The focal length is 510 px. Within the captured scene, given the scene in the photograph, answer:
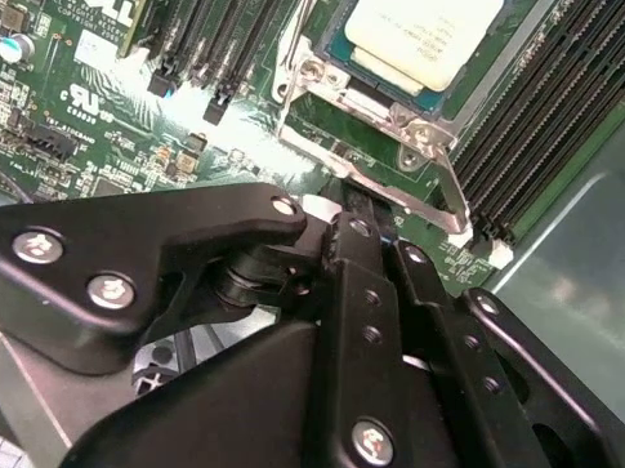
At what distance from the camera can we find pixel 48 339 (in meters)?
0.07

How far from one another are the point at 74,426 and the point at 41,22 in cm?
17.0

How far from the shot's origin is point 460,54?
0.581 feet

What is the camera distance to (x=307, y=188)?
214 mm

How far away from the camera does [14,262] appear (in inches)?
2.61

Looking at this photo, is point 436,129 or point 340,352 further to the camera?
point 436,129

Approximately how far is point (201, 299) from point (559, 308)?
0.467 feet

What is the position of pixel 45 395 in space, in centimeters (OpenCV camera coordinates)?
(-3.4, 2.0, 6.5)

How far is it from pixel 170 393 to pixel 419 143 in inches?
6.08

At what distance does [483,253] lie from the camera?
0.21 m

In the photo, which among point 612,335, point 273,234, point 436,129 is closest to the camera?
point 273,234

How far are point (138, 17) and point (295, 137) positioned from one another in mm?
73

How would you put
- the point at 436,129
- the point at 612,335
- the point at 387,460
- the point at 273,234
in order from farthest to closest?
the point at 436,129 > the point at 612,335 > the point at 273,234 > the point at 387,460

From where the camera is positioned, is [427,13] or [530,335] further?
[427,13]

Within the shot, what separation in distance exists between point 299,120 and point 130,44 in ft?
0.22

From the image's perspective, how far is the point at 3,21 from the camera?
0.586ft

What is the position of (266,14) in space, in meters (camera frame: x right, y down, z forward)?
(-0.016, -0.078, 0.178)

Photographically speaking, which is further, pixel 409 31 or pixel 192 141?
pixel 192 141

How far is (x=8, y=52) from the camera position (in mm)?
179

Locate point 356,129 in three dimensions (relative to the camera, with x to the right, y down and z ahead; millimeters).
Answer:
(17, -41, 200)

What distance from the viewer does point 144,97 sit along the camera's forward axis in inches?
7.69

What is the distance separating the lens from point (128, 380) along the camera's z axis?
0.07m

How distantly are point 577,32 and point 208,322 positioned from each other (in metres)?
0.17
